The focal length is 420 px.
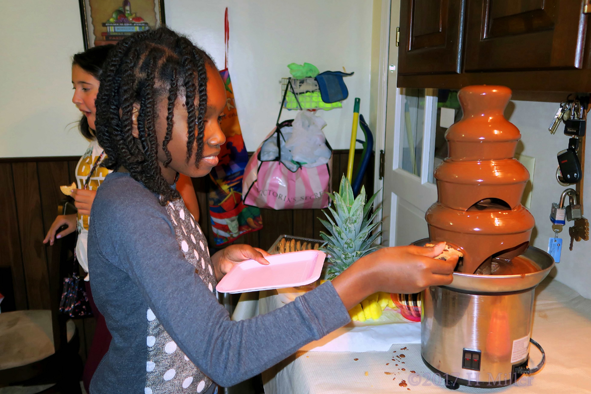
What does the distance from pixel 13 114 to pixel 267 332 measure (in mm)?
2202

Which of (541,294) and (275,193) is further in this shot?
(275,193)

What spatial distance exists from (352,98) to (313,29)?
45 centimetres

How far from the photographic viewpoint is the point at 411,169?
2.12 meters

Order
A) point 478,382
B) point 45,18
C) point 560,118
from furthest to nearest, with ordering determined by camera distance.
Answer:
point 45,18
point 560,118
point 478,382

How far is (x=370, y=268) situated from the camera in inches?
28.6

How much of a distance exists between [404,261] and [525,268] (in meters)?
0.39

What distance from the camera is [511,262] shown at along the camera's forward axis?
3.19 feet

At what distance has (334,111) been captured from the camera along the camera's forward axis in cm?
247

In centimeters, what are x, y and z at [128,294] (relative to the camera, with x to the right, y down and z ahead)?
(-32, 19, 80)

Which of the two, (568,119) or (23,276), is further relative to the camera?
(23,276)

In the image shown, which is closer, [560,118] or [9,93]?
[560,118]

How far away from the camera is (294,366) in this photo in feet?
3.08

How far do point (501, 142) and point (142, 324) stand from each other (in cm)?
77

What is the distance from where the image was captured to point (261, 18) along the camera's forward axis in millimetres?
2316

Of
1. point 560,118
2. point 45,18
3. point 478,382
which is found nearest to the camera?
point 478,382

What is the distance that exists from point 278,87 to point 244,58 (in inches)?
9.6

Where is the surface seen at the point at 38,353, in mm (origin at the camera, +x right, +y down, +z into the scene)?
(-1059, 645, 1739)

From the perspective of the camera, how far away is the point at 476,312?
78 centimetres

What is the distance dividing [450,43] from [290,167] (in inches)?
49.3

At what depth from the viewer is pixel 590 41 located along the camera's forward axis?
699 mm

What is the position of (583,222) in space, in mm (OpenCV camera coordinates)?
(806, 72, 1183)

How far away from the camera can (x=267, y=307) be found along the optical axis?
1326 millimetres
